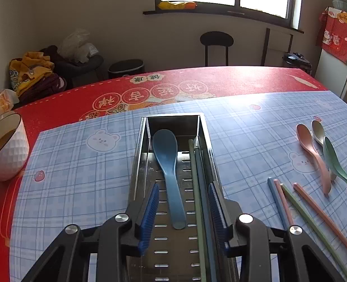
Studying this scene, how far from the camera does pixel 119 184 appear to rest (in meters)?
0.224

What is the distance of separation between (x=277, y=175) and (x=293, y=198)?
4.8 centimetres

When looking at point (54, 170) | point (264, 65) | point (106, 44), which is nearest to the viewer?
point (54, 170)

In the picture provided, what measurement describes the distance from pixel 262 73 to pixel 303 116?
0.832 feet

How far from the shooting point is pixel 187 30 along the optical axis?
104.1cm

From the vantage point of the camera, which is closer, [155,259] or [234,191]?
[155,259]

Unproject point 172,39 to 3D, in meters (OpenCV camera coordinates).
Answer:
(-0.014, -0.708, 1.064)

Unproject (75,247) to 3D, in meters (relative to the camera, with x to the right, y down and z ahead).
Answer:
(-0.043, 0.045, 0.055)

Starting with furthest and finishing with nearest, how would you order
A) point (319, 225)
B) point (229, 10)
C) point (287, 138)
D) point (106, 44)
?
point (229, 10) → point (106, 44) → point (287, 138) → point (319, 225)

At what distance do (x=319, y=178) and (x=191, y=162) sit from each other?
0.221 metres

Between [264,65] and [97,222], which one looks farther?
[264,65]

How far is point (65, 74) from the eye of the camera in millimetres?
721

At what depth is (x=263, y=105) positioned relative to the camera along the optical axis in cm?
36.1

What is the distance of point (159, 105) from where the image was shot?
1.201ft

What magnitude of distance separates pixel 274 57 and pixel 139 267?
1.795 metres

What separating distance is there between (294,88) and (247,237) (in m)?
0.560

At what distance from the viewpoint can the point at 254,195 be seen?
0.658 feet

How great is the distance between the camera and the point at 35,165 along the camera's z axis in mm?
247

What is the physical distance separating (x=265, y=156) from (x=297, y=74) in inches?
22.38

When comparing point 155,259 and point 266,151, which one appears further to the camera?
point 266,151

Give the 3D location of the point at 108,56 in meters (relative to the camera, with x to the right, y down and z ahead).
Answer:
(-0.452, -0.577, 1.029)

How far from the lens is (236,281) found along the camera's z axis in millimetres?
99

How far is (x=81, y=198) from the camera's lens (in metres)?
0.205
